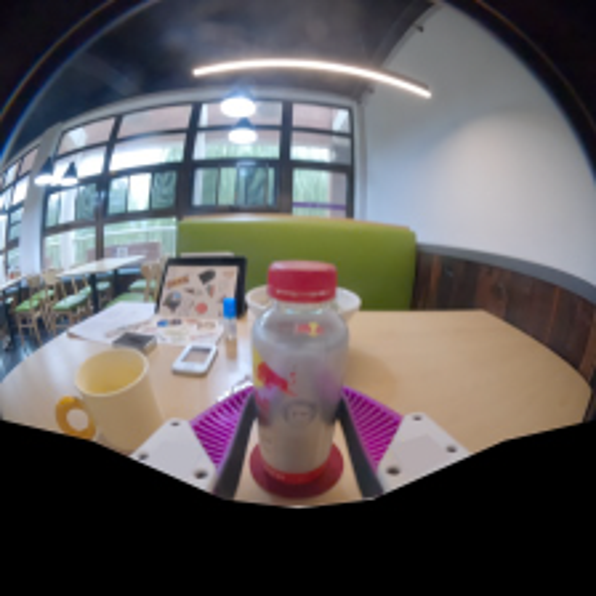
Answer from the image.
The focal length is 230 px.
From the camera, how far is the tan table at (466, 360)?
Somewhere near 34.3 cm.
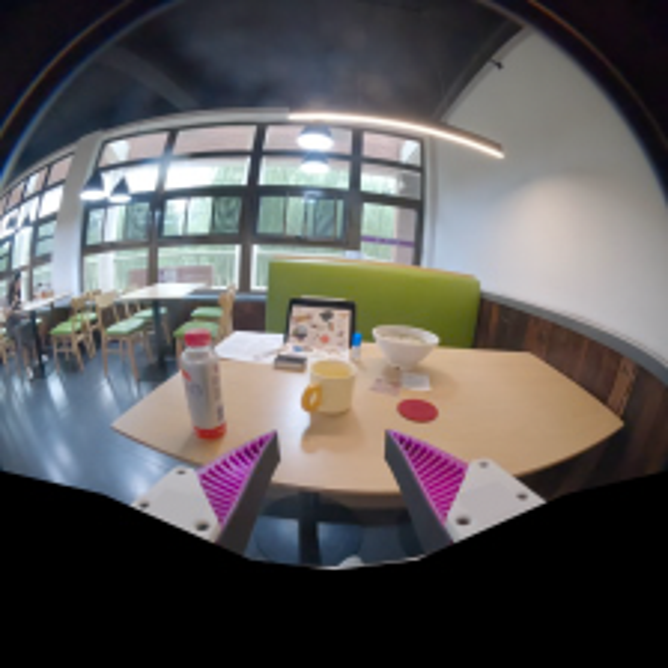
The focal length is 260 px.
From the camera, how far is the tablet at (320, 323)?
Somewhere near 92.0 cm.
